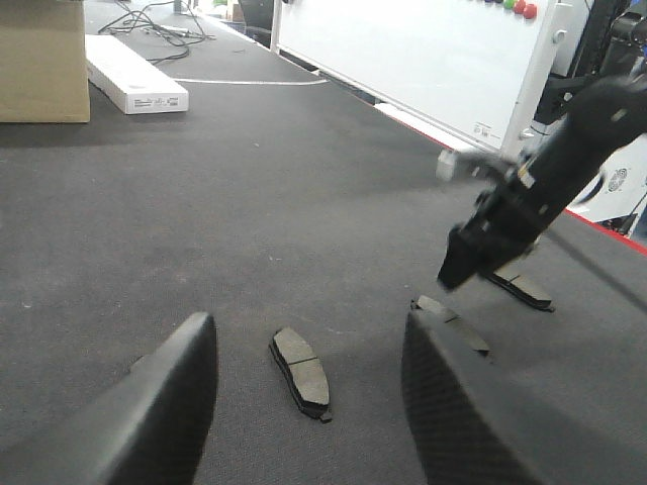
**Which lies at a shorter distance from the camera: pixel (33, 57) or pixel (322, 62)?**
pixel (33, 57)

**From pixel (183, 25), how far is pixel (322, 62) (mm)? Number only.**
780

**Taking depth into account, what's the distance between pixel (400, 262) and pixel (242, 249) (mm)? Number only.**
221

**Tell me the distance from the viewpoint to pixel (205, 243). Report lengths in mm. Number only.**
666

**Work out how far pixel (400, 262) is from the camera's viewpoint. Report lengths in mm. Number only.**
696

